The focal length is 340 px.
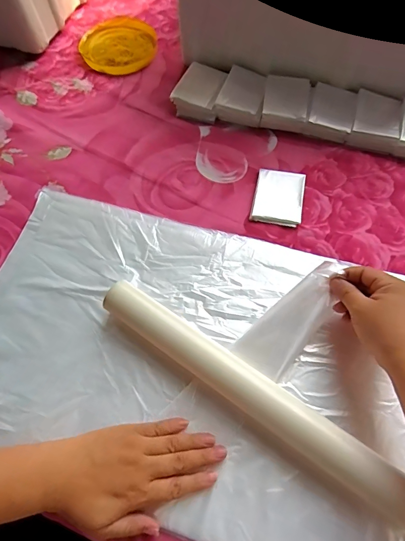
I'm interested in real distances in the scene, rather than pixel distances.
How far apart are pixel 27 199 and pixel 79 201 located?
0.076 metres

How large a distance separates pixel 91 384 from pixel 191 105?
41.8 cm

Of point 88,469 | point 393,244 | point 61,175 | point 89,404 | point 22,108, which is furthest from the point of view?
point 22,108

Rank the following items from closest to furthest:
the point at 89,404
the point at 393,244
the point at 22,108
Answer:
the point at 89,404
the point at 393,244
the point at 22,108

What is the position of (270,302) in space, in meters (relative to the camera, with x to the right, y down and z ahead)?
(0.079, 0.037, 0.399)

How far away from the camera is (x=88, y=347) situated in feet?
1.246

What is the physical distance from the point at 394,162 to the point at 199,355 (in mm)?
385

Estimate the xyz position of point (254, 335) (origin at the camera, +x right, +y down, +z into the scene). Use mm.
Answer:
(57, 71, 373)

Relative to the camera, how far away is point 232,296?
403mm

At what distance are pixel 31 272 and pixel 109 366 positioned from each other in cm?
15.6

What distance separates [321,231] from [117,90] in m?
0.402

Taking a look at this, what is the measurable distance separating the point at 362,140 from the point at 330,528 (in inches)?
18.30

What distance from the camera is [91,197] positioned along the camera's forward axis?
18.82 inches

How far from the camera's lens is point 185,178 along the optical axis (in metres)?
0.487

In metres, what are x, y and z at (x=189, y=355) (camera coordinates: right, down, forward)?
(-0.014, 0.086, 0.348)

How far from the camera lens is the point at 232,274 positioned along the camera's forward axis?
41.4cm

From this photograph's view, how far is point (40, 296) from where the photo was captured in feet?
1.353

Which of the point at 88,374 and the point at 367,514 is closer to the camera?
the point at 367,514

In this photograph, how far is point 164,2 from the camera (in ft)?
2.171

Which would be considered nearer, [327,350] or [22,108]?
[327,350]

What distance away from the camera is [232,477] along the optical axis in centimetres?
32.6

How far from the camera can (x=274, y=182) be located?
1.524ft

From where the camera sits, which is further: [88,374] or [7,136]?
[7,136]
